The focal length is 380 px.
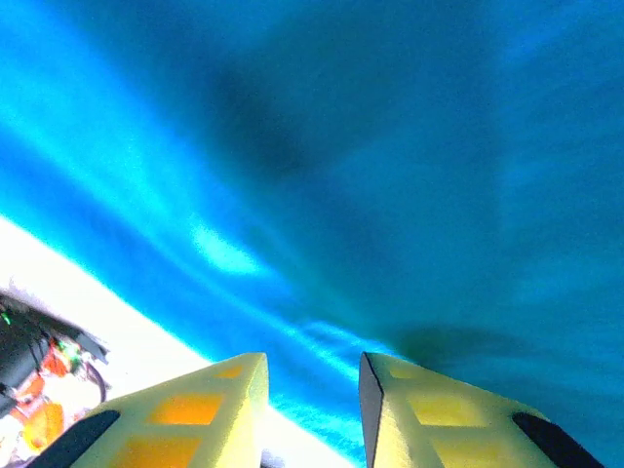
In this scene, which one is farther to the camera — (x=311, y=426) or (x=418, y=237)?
(x=311, y=426)

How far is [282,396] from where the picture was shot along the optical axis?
6.32 inches

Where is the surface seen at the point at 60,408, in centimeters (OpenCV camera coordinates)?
(-50.3, 35.1, 76.6)

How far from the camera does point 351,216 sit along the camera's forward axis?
10.3 cm

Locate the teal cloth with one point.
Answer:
(390, 146)

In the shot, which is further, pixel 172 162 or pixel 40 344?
pixel 40 344

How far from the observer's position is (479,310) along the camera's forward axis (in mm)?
103

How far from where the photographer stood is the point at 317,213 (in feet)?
0.355

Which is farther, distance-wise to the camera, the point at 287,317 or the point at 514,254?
the point at 287,317

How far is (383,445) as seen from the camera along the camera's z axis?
0.068m

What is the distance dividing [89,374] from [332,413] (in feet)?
1.412

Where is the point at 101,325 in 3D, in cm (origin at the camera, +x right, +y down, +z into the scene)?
(-15.6, 6.8, 28.5)

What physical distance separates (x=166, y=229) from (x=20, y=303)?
1.122ft

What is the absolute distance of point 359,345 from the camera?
0.435 ft

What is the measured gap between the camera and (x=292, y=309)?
136mm

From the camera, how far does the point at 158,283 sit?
171 millimetres

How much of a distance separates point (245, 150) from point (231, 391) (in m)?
0.065
